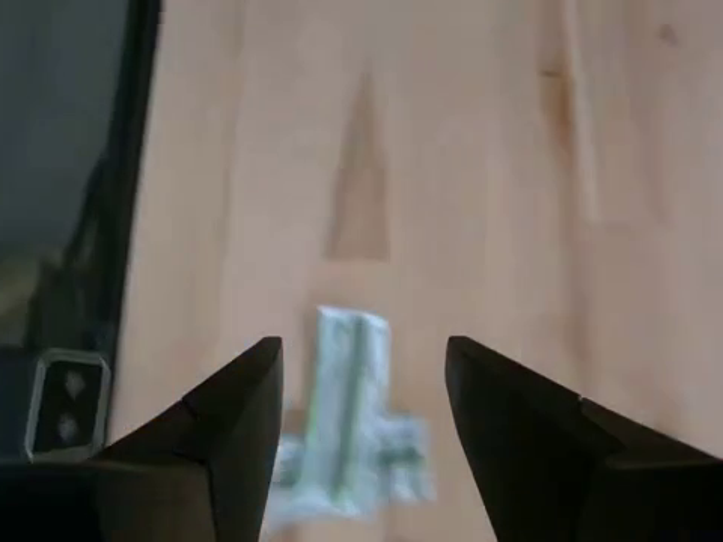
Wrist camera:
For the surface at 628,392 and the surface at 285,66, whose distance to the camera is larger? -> The surface at 285,66
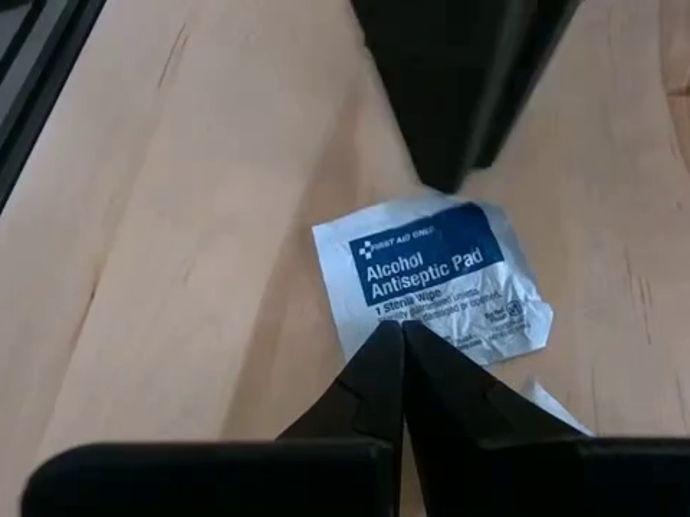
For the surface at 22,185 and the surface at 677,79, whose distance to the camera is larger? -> The surface at 22,185
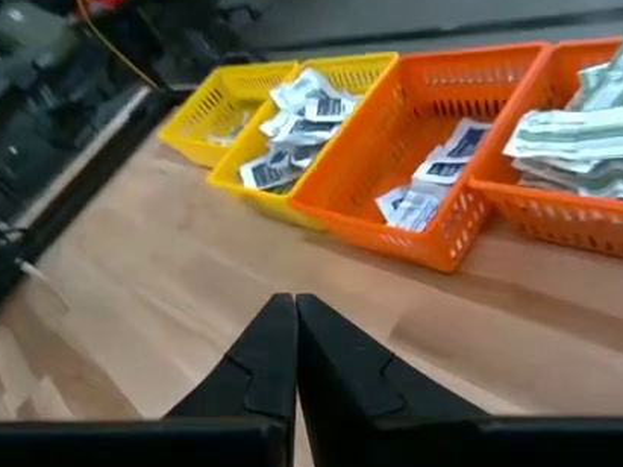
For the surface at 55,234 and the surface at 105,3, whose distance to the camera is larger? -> The surface at 105,3
